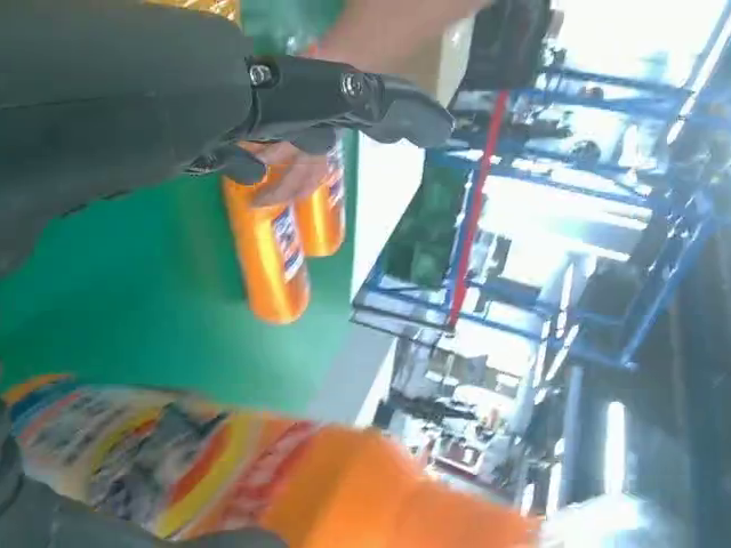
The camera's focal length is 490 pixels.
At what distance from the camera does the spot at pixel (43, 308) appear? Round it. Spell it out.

Thirty-four centimetres

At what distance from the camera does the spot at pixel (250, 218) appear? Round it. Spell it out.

Fifty-one centimetres

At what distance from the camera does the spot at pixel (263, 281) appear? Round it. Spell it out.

Fifty-six centimetres

